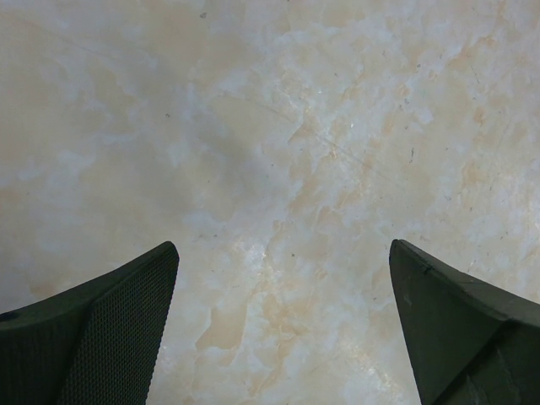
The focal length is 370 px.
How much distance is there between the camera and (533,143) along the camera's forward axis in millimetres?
315

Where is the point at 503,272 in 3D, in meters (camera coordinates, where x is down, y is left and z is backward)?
(0.065, -0.214, -0.324)

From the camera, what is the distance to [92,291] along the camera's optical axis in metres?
0.094

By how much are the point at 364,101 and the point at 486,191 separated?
5.58 inches

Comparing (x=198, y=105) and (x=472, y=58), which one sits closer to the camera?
(x=198, y=105)

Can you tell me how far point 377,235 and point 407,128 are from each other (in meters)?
0.085

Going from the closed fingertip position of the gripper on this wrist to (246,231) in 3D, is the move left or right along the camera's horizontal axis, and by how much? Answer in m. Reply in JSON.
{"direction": "left", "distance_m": 0.021}

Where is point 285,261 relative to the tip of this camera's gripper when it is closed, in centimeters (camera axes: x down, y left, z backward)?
(2.3, -0.6, -10.8)

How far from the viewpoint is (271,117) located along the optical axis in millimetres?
241

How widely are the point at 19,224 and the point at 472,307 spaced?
22.4cm

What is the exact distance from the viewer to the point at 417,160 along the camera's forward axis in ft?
0.919

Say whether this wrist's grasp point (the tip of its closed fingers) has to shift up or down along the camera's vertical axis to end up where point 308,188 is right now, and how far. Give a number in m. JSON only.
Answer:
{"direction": "up", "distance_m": 0.029}

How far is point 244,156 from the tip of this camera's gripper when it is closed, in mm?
105

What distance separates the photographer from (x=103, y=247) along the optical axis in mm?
220

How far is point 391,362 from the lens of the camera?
0.297 meters

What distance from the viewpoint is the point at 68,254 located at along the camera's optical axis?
0.215 m

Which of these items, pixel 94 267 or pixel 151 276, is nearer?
pixel 151 276

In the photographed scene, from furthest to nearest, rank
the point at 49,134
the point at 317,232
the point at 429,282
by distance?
the point at 317,232 → the point at 49,134 → the point at 429,282

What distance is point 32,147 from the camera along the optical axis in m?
0.203

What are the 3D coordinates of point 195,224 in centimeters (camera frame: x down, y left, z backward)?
(1.4, 4.7, -23.5)

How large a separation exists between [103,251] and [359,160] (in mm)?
181

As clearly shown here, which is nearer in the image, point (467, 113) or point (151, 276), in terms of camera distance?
point (151, 276)

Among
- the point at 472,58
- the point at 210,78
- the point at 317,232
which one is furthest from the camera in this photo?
the point at 472,58

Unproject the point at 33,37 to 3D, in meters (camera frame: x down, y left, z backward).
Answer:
(-0.088, 0.126, -0.197)

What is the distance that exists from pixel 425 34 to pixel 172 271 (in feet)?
0.824

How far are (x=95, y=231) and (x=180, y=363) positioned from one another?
10.3 centimetres

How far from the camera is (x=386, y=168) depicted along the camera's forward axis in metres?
0.272
